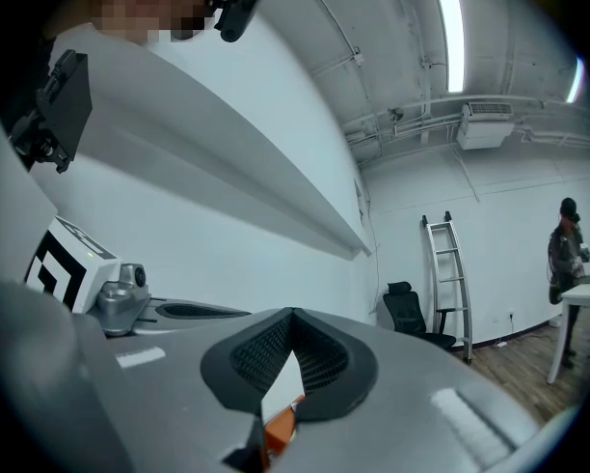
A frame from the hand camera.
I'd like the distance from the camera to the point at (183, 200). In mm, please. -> About 296 mm
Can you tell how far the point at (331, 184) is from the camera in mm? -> About 693 mm
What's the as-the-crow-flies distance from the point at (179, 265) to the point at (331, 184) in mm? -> About 688 mm
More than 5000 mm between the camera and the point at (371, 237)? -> No
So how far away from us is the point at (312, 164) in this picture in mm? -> About 530 mm
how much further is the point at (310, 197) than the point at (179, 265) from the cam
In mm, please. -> About 318 mm
